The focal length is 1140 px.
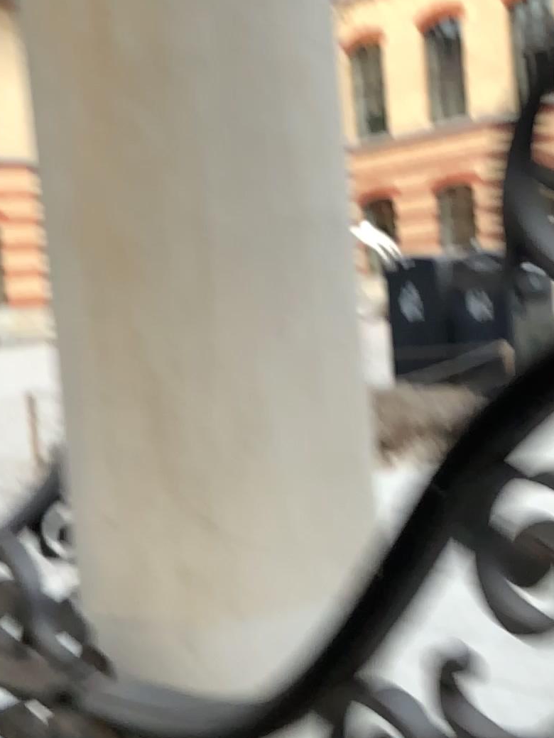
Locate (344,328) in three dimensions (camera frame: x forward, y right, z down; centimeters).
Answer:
(132, 8, -5)

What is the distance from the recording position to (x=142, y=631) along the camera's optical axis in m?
1.34

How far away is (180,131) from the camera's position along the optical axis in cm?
126

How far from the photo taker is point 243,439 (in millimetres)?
1289

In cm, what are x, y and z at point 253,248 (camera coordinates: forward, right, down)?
(128, -3, -14)

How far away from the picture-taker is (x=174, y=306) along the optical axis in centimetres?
128

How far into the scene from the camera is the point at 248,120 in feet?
4.17

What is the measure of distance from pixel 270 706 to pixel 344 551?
0.50m

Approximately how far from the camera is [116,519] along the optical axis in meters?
1.34

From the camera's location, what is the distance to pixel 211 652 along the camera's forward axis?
1.32 meters

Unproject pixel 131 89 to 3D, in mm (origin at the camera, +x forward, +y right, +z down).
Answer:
(1271, -161, -312)

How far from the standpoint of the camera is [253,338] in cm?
128

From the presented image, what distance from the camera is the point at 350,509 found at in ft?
4.41
